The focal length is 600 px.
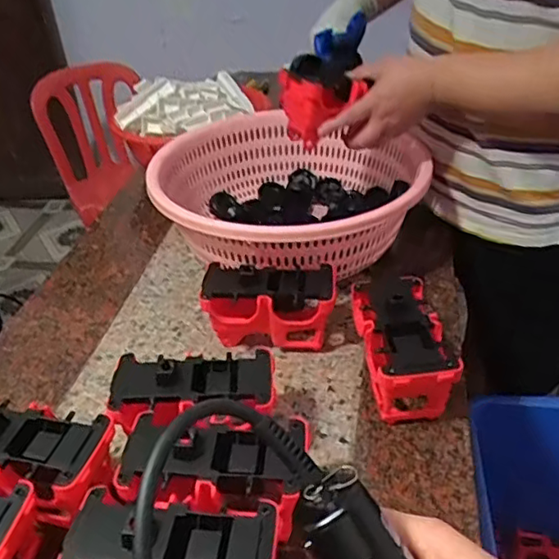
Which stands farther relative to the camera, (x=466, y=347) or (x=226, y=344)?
(x=466, y=347)

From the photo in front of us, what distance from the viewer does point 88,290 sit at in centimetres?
84.9

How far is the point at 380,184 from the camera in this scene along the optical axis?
0.939m

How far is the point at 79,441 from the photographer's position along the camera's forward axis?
1.681 ft

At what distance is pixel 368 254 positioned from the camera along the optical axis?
78.5 cm

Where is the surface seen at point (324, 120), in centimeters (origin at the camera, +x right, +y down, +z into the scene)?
(5.5, -19.2, 72.3)

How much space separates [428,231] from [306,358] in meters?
0.345

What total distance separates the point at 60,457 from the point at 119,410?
0.209ft

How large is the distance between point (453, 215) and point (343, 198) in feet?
0.619

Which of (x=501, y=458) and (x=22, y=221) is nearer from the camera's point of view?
(x=501, y=458)

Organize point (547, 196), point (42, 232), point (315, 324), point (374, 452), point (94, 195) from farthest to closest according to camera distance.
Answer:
point (42, 232) > point (94, 195) > point (547, 196) > point (315, 324) > point (374, 452)

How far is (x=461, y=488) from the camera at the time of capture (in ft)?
1.835

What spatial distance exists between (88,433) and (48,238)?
2.034 meters

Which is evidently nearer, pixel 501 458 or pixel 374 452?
pixel 374 452

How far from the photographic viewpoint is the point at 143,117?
3.428 feet

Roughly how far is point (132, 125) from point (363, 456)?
0.731 metres

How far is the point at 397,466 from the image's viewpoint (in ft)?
1.916

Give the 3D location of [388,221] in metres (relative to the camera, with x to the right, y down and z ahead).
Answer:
(0.135, -0.071, 0.733)

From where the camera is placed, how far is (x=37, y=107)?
1898 mm

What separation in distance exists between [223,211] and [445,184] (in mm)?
340

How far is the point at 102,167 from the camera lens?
6.715 feet

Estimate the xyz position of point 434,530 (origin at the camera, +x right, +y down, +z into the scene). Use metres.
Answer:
(0.072, 0.118, 0.279)

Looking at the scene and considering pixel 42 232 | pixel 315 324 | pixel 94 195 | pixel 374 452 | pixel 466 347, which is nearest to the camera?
pixel 374 452
